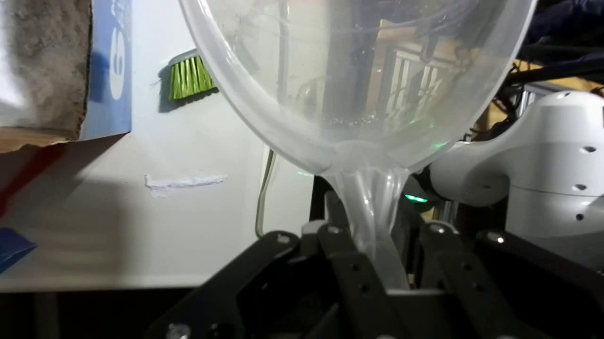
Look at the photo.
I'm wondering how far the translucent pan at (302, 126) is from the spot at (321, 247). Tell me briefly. 0.080 m
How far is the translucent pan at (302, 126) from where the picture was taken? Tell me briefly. Roughly 0.180 m from the viewpoint.
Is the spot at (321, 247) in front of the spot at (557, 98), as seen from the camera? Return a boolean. True
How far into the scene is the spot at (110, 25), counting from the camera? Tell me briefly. Approximately 0.346 m.
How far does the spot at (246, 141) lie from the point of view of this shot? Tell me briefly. I'd estimate 0.575 m.
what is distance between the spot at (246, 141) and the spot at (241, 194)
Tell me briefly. It comes to 0.091 m.
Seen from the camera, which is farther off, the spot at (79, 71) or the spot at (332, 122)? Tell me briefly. That would be the spot at (79, 71).
